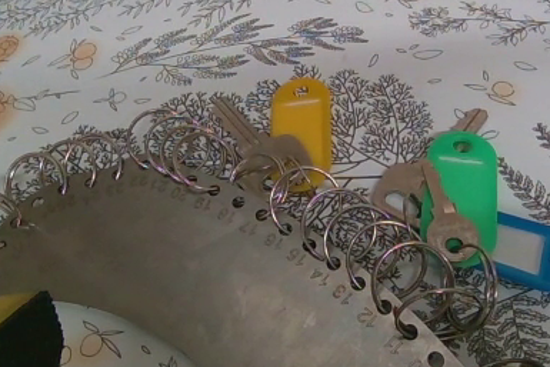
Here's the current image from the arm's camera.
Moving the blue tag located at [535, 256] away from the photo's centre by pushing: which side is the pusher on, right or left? Left
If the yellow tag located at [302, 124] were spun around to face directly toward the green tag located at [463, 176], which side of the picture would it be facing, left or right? Right
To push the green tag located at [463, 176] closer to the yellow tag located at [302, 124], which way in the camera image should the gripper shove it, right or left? Left
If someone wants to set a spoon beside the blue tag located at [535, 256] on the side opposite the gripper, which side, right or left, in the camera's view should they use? Right
